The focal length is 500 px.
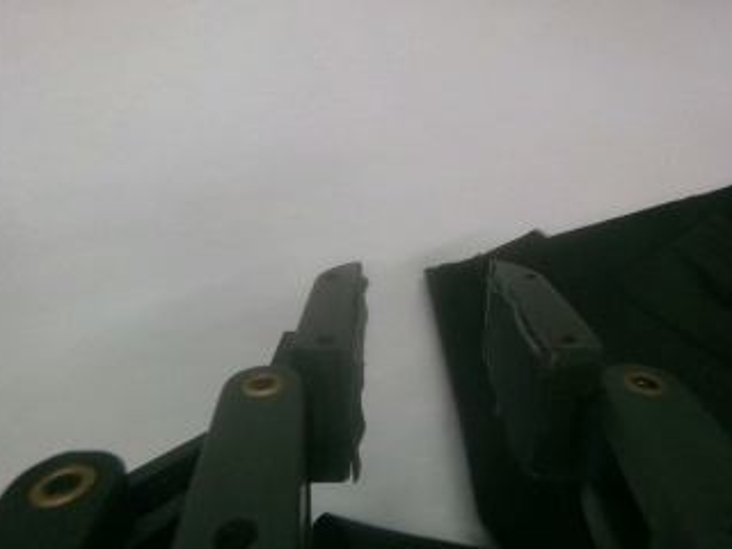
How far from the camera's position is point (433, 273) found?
0.573 feet

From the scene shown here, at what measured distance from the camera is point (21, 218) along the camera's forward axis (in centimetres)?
15.6

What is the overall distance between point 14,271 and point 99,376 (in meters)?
0.04

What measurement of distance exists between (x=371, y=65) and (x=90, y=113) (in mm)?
125

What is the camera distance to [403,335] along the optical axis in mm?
161

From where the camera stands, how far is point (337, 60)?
0.24m

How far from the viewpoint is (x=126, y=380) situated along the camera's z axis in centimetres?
13.5

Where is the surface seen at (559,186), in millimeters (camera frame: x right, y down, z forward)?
(86, -39, 219)

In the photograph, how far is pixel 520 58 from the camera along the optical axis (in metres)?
0.28

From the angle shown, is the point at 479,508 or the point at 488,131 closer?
the point at 479,508

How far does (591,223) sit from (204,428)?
0.17 meters

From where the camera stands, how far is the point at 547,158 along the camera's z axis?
0.748 ft

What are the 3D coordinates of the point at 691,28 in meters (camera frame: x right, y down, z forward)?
(0.235, -0.177, 0.349)

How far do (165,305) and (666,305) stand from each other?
0.18 metres

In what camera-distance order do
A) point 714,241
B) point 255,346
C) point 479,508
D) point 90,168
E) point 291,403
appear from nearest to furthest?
point 291,403, point 479,508, point 255,346, point 90,168, point 714,241

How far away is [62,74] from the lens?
0.19 meters

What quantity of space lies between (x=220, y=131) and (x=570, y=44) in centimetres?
22.4

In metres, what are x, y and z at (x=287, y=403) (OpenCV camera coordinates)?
(-0.011, 0.017, 0.067)

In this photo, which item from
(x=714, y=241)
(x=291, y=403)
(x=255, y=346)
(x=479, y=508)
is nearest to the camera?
(x=291, y=403)

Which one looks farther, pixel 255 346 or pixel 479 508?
pixel 255 346

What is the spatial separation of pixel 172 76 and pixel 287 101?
47 millimetres

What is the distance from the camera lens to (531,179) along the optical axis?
217 millimetres
